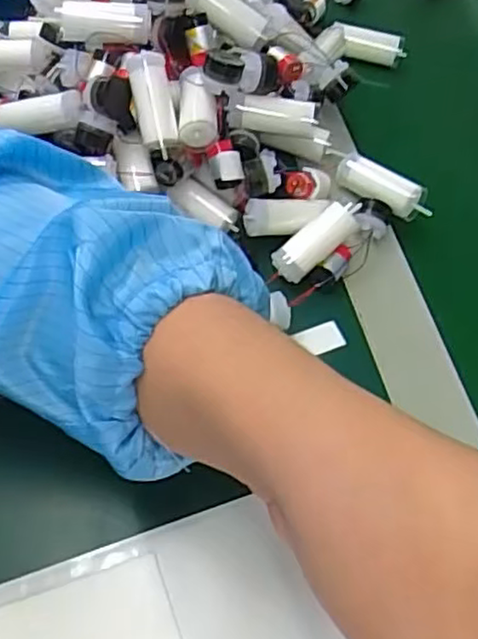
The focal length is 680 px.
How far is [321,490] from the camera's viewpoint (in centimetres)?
18.2

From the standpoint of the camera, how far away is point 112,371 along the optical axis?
0.704 ft

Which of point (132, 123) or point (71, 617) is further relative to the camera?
point (132, 123)

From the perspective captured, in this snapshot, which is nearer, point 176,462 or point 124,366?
point 124,366

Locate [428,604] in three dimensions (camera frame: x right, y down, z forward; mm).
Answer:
(47, 70, 172)

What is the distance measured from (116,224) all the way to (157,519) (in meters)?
0.157

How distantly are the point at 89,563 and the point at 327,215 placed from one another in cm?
21.1

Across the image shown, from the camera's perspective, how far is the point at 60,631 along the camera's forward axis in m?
0.290

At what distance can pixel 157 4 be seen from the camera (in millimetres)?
368

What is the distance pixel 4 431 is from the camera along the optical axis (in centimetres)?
32.6

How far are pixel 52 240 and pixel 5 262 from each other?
3.0 cm

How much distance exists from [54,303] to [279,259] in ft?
0.533

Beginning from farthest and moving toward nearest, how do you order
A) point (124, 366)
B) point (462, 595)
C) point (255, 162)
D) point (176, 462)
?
point (255, 162)
point (176, 462)
point (124, 366)
point (462, 595)

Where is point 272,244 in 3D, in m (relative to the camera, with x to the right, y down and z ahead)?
(0.019, -0.042, 0.380)

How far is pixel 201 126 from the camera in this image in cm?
35.3

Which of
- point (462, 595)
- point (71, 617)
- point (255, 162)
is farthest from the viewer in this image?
point (255, 162)

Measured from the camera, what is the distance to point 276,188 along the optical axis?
378 mm

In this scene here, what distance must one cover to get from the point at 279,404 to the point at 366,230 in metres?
0.222

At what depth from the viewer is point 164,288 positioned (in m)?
0.222

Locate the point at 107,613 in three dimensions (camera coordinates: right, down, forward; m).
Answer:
(-0.057, 0.126, 0.294)

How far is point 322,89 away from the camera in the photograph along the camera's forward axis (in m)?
0.413

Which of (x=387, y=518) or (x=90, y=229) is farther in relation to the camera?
(x=90, y=229)

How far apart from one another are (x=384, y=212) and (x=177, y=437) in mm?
220
